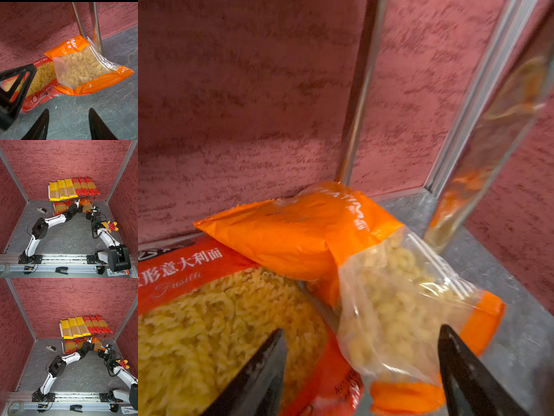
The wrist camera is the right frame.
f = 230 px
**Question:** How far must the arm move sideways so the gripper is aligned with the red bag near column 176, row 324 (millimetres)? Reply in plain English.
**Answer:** Laterally, the red bag near column 176, row 324 lies away from the gripper tips by 126 mm to the left.

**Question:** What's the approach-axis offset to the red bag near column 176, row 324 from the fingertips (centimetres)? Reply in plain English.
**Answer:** Projected onto the approach axis, the distance from the fingertips to the red bag near column 176, row 324 comes to 4.9 cm.

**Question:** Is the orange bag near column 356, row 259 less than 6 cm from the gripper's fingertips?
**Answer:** nope

